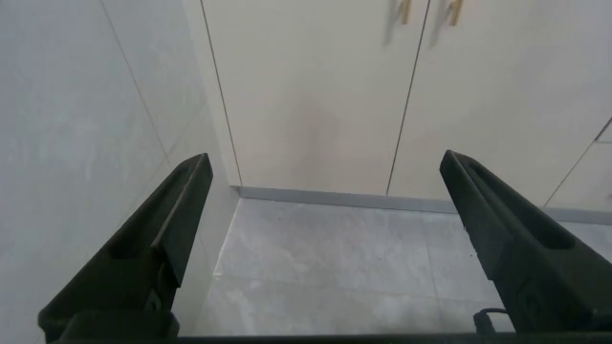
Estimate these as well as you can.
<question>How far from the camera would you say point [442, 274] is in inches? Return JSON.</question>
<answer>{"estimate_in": 30.7}</answer>
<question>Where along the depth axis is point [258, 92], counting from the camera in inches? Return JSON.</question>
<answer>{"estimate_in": 25.8}</answer>
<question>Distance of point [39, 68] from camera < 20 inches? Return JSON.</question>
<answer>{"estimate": true}</answer>
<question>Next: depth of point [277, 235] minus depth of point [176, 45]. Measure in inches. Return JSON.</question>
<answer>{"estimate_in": 12.5}</answer>
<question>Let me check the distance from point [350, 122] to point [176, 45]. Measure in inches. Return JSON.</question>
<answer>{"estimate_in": 14.7}</answer>
